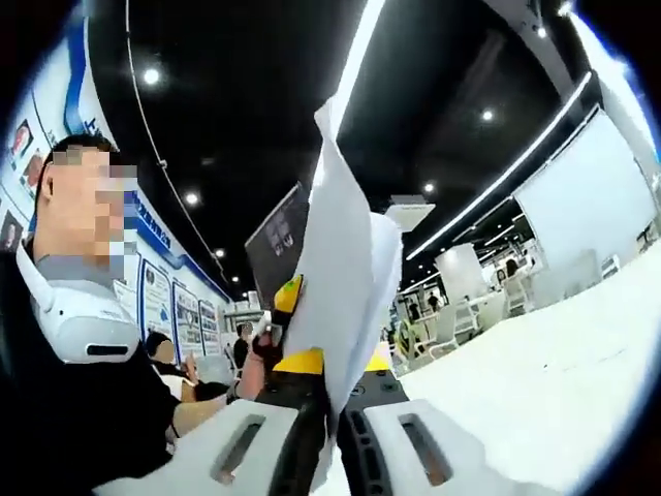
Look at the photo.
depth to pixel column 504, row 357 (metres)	0.4
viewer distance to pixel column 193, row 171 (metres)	2.2
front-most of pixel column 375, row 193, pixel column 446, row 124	pixel column 446, row 124
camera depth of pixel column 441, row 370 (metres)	0.6
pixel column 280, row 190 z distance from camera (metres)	2.9
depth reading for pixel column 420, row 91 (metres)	1.8
